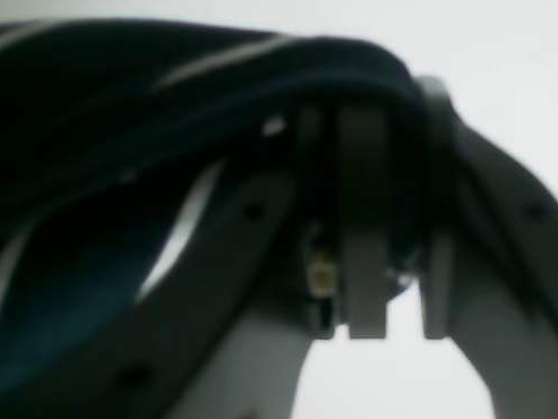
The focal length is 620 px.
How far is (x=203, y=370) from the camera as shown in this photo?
0.210ft

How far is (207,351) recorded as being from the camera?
0.215 ft

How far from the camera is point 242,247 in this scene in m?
0.082

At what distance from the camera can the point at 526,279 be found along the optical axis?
71mm

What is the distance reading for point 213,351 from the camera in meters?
0.066

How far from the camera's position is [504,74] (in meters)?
0.418

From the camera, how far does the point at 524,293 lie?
0.070 metres

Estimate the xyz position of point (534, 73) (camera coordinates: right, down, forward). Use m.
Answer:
(0.181, -0.096, 0.412)

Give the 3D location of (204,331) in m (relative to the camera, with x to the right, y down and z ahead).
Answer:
(-0.007, 0.012, 0.068)

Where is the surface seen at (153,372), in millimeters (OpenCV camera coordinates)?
(-11, 15, 64)

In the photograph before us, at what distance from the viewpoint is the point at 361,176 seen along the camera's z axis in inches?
3.77

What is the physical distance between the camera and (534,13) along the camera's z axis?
0.394 metres
